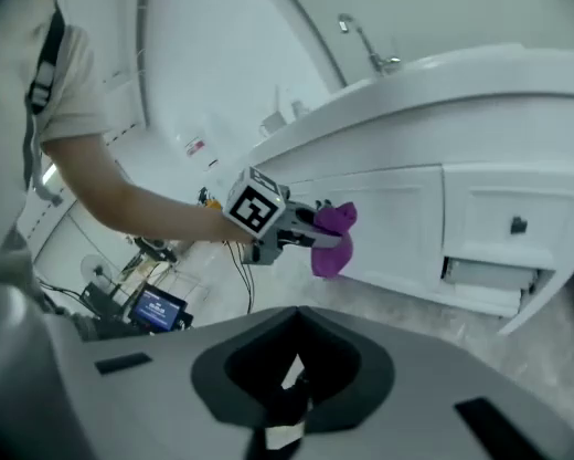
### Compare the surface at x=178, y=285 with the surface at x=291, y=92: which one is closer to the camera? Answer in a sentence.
Weighing the surface at x=178, y=285 against the surface at x=291, y=92 for camera distance, the nearer is the surface at x=291, y=92.

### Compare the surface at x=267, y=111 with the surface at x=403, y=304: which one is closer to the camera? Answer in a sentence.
Weighing the surface at x=267, y=111 against the surface at x=403, y=304 for camera distance, the nearer is the surface at x=403, y=304.

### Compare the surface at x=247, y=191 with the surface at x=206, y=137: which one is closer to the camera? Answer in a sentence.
Weighing the surface at x=247, y=191 against the surface at x=206, y=137 for camera distance, the nearer is the surface at x=247, y=191.

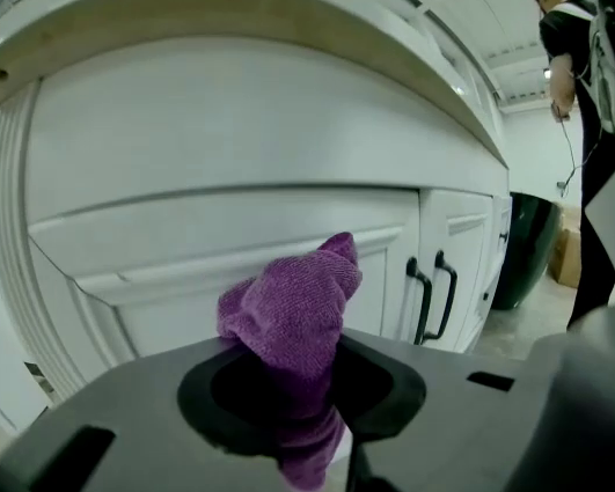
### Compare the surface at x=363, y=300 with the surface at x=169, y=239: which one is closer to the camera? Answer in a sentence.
Weighing the surface at x=363, y=300 against the surface at x=169, y=239 for camera distance, the nearer is the surface at x=169, y=239.

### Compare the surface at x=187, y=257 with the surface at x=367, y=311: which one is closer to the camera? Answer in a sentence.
Weighing the surface at x=187, y=257 against the surface at x=367, y=311 for camera distance, the nearer is the surface at x=187, y=257.

